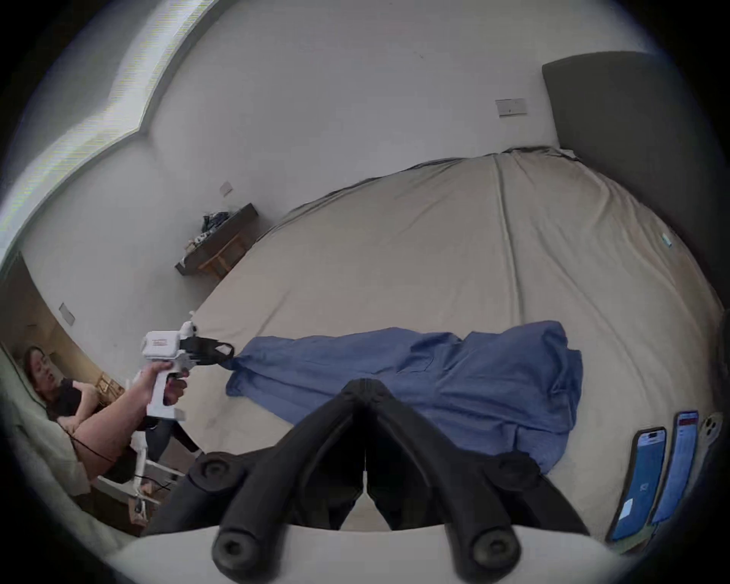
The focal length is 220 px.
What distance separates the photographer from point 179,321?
1.693 m

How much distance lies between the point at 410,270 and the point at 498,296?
0.200 meters

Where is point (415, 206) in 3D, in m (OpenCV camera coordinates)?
(0.177, -0.303, 0.708)

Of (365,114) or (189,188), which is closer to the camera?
(365,114)

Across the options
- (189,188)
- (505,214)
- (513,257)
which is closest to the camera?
(513,257)

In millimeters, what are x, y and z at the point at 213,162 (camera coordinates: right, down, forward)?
(-1333, -1146, 1362)

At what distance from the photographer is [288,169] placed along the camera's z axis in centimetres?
133.1

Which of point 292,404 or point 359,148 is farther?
point 359,148

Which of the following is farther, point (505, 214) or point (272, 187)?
point (272, 187)

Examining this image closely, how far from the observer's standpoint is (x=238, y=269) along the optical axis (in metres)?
1.115

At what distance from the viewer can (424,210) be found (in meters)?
0.658

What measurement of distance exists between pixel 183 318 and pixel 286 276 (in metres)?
1.945

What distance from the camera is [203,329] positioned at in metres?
0.742

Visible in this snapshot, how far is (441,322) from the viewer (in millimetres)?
338

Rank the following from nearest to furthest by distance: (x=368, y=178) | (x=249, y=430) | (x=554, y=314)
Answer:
(x=554, y=314)
(x=249, y=430)
(x=368, y=178)

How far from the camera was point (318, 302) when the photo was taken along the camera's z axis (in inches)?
20.59

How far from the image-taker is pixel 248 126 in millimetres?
1099

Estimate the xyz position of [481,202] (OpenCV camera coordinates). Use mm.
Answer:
(353, -274, 557)

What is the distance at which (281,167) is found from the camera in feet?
4.336

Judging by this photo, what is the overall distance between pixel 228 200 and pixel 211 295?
1169 mm

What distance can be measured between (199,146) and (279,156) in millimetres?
915

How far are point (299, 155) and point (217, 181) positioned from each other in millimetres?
951

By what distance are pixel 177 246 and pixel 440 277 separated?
2547 millimetres
